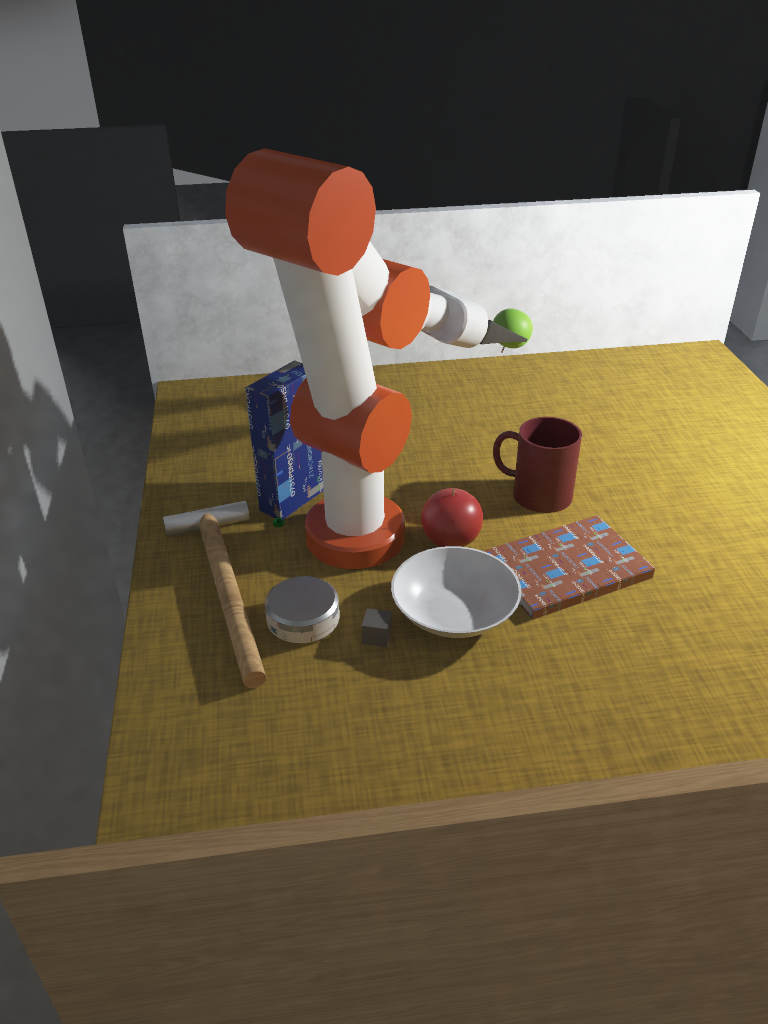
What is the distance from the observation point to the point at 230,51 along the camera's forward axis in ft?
15.429

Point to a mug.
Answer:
[541,465]

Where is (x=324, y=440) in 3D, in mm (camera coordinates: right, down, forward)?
(-69, -83, 1015)

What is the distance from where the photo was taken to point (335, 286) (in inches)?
34.36

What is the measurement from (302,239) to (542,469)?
495 millimetres

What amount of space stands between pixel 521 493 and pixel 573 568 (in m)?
0.160

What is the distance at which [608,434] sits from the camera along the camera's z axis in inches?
53.30

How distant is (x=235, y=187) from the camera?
827 mm

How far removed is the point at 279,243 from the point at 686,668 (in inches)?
24.40

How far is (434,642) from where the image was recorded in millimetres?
998

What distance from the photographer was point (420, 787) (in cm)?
84.2

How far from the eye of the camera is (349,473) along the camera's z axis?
104.4cm

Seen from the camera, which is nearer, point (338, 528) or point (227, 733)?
point (227, 733)

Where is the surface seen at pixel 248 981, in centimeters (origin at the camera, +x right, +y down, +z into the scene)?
(-10.7, 37.0, 69.0)

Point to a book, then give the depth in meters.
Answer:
(571, 565), 1.080 meters

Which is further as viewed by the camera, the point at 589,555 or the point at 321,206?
the point at 589,555

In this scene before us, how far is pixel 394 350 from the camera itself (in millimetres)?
1536

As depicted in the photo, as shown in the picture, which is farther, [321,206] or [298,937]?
[321,206]

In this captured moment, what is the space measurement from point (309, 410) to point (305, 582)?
0.659 feet
